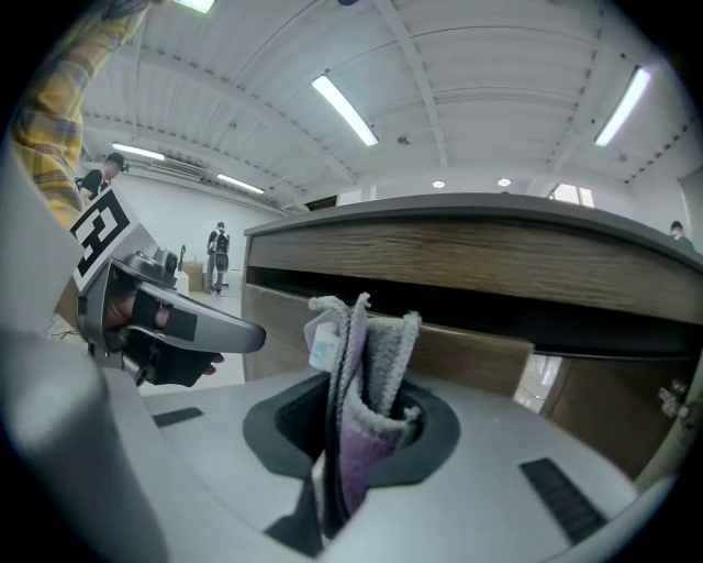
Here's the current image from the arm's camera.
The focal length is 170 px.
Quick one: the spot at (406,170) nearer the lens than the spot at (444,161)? no
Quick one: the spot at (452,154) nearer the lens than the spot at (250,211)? yes
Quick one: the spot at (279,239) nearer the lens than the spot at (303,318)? no
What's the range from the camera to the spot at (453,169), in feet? 7.6 ft
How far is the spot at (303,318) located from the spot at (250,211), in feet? 18.0 ft
